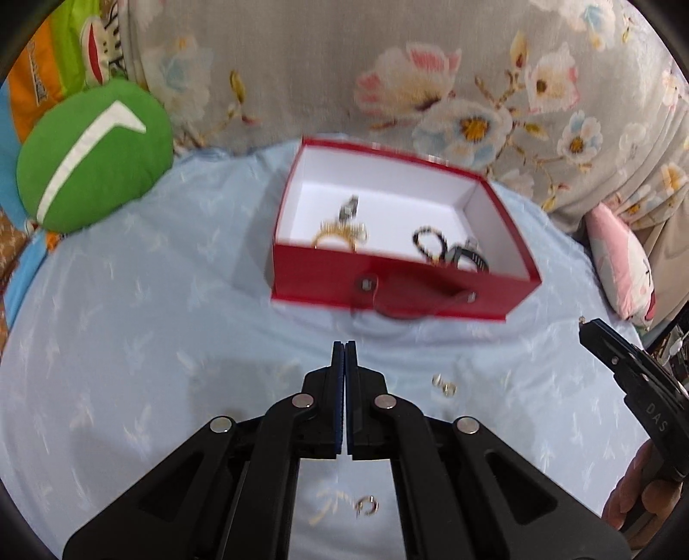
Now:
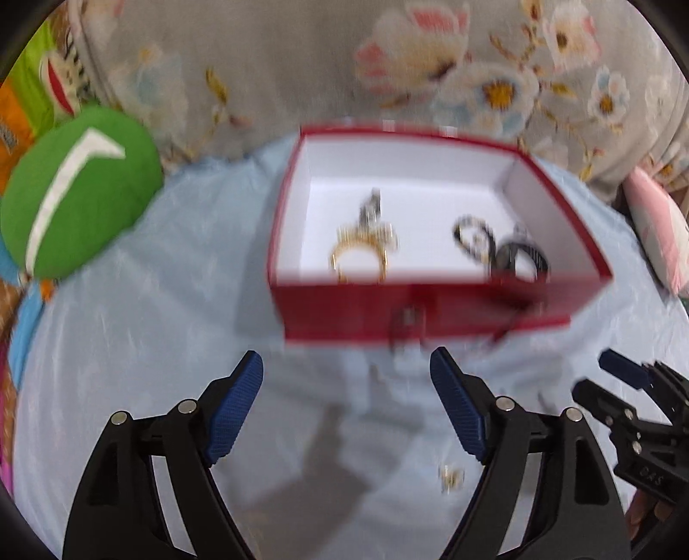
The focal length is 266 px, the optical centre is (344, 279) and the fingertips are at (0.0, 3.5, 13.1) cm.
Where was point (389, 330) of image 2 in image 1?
[352, 299]
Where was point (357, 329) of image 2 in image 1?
[327, 295]
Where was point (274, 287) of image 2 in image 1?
[276, 245]
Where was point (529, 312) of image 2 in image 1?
[463, 299]
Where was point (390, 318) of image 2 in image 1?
[353, 286]
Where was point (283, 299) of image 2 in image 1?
[278, 258]
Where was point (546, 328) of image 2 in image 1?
[482, 320]
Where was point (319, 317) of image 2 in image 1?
[302, 278]
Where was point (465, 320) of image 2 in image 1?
[411, 300]
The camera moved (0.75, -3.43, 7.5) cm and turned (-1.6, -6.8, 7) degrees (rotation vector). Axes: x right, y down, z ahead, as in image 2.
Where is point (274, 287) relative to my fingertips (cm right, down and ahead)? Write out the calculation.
Same point in image 1: (276, 245)
Lens distortion: small
Corrected for the turn = (276, 245) rotated by (1.6, 6.8, -7) degrees = (305, 245)
Disparity in y = 245 − 287 = -42 px
Pixels from centre = 245 − 279 = -34 px
Depth = (focal length × move down − pixels from centre × move ahead) / disparity = (266 × (-3.43) − (-34) × 7.5) / (-42) = (-912.38 − (-255)) / (-42) = -657.38 / (-42) = 15.7 cm
Right of the camera = (x − centre x) × depth / focal length = (274 − 344) × 15.7 / 266 = -4.1 cm
Down from the camera = (y − centre y) × depth / focal length = (287 − 279) × 15.7 / 266 = 0.5 cm
Offset = (right, down, depth) − fingertips = (-4.1, 0.5, 15.7) − (0.0, 3.5, 13.1) = (-4.1, -3.0, 2.6) cm
Between the fingers? no
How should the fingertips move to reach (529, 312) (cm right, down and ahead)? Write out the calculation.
Same point in image 1: (463, 299)
Lens distortion: too large to triangulate
Depth by eye ≈ 19.3 cm
Right of the camera ≈ 16.4 cm
Down from the camera ≈ 3.0 cm
Offset = (right, down, depth) − fingertips = (16.4, 3.0, 19.3) − (0.0, 3.5, 13.1) = (16.4, -0.5, 6.2) cm
Between the fingers? no
